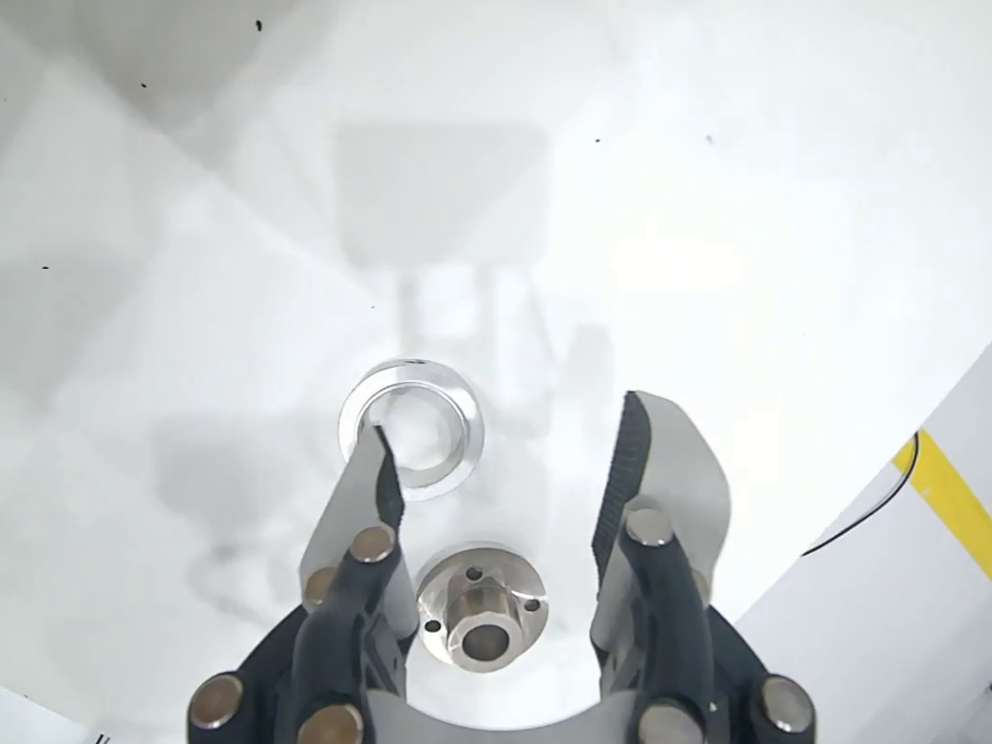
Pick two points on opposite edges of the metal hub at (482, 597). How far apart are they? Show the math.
Physical size ≈ 4.6 cm
Opposite edges: (477, 547), (490, 672)
Apparent size = √((490 − 477)² + (672 − 547)²) = 126 px
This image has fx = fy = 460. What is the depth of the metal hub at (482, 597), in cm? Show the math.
Depth = focal length × physical size ÷ apparent size = 460 × 4.6 ÷ 126 = 16.8 cm
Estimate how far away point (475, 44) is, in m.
0.136
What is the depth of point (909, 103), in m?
0.157
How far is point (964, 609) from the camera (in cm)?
113.6
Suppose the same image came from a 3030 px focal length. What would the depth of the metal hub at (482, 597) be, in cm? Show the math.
Depth = focal length × physical size ÷ apparent size = 3030 × 4.6 ÷ 126 = 110.6 cm
